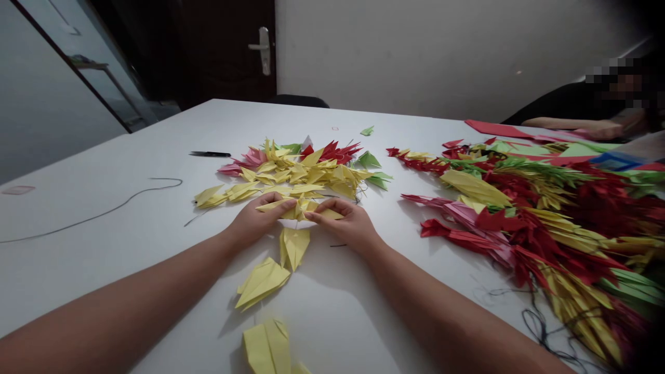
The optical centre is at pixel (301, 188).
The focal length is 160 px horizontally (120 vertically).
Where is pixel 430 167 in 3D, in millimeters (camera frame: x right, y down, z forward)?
(331, -70, 420)

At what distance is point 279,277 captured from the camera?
203mm

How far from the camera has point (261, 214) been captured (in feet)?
0.720

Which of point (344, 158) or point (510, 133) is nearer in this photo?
point (344, 158)

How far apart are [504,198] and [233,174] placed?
0.525 meters

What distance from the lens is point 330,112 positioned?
78.7 centimetres

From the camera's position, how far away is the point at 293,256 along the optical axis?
21.9 cm

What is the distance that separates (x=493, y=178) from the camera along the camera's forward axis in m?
0.360

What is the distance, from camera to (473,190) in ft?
1.082

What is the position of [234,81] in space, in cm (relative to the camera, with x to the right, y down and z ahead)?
(-50.3, -105.3, 122.6)

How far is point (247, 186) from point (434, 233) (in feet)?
1.156

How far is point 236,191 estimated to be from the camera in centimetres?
31.6

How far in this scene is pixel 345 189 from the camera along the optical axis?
0.346 m

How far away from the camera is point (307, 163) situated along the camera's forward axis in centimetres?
38.5

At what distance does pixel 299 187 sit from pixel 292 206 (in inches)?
4.01

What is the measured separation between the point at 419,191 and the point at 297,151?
0.319 m

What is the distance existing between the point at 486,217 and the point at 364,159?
0.266 meters

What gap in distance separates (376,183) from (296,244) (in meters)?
0.263

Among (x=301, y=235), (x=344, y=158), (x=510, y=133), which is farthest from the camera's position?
(x=510, y=133)

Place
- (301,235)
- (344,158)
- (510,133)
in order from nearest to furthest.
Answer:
(301,235), (344,158), (510,133)

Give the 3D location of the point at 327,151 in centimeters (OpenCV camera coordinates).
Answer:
(6.8, -12.3, 42.0)
